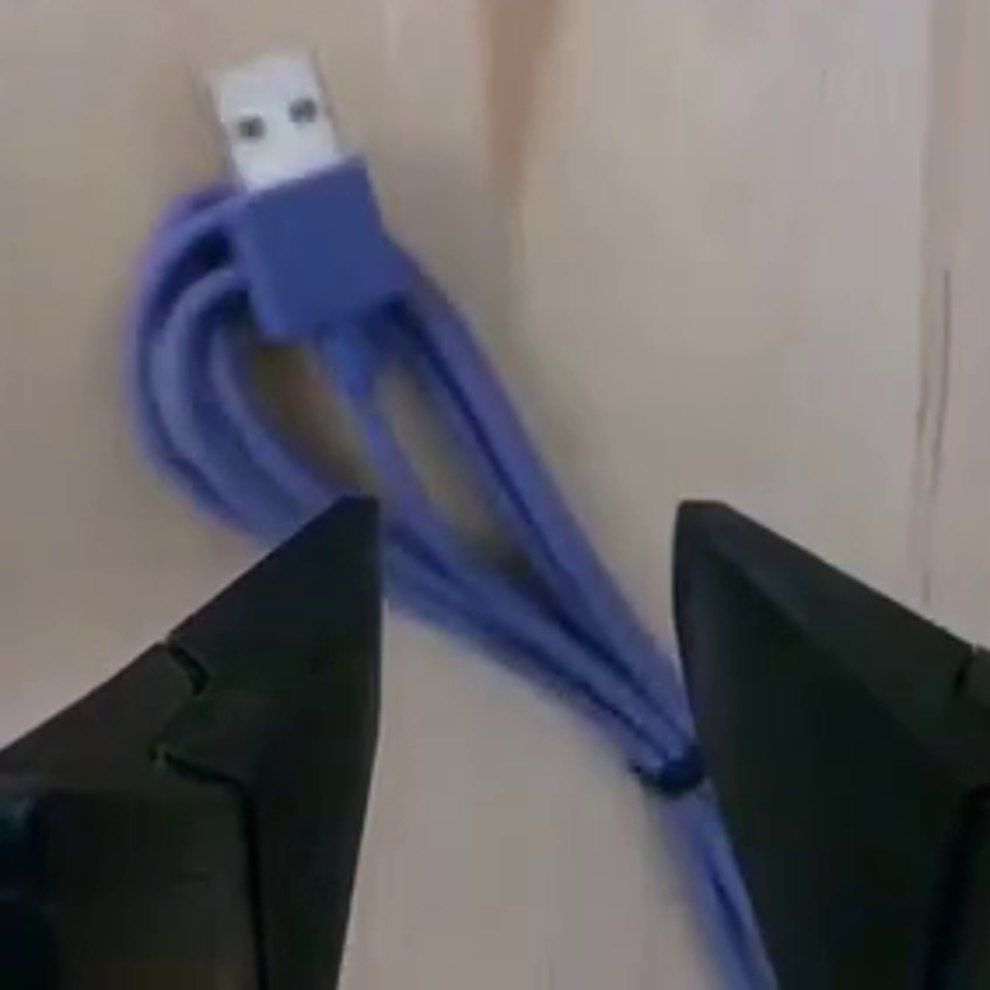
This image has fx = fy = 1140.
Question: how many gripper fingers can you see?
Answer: two

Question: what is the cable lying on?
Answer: a light wooden surface

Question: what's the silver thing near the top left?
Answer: a usb connector

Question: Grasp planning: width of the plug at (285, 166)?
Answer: 0.4 inches

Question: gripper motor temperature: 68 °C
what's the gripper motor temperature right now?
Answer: 68 °C

